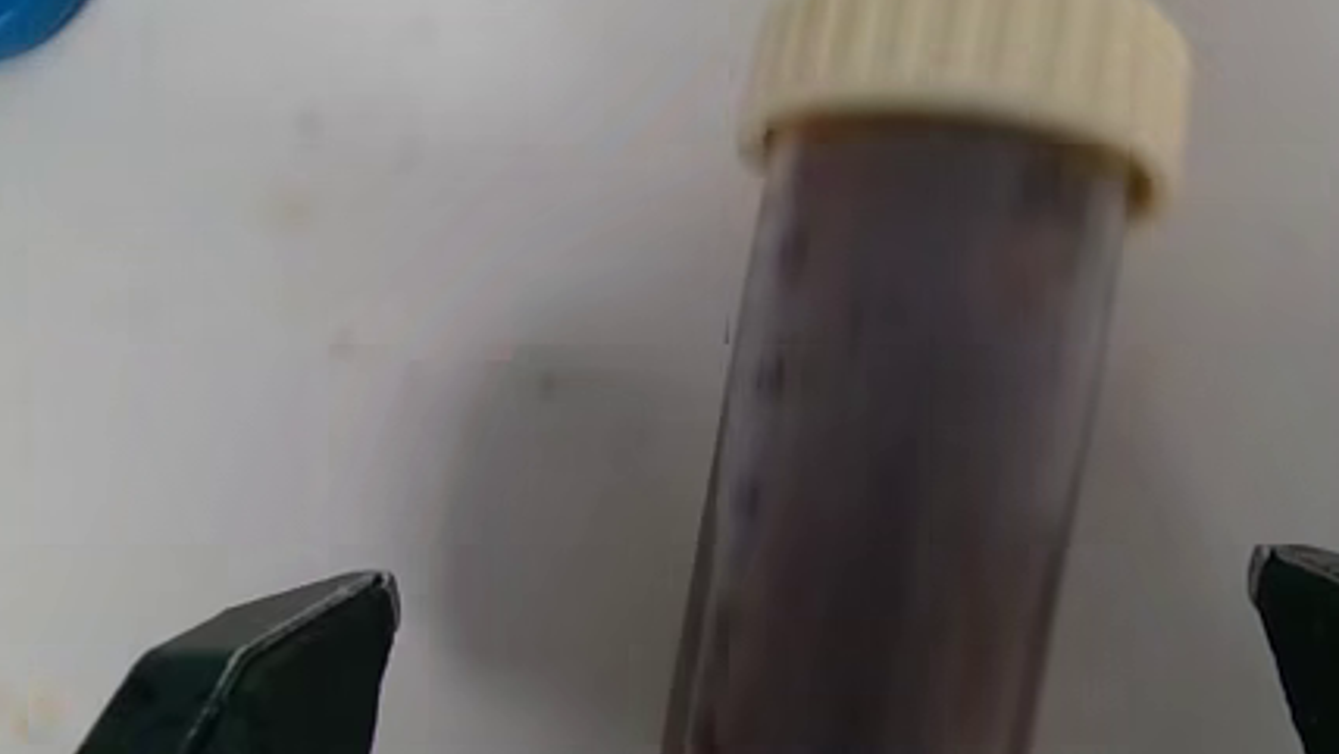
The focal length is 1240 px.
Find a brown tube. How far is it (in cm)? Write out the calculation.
Location: (905, 589)
Opposite edges: (692, 575), (1048, 627)
Span in the image = sqrt((1048 - 692)^2 + (627 - 575)^2) = 360 px
Actual span: about 2.8 cm
Depth = focal length * actual span / span in the image = 1240 * 2.8 / 360 = 9.6 cm
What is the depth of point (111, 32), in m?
0.134
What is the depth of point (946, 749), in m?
0.092
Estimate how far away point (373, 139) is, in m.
0.129
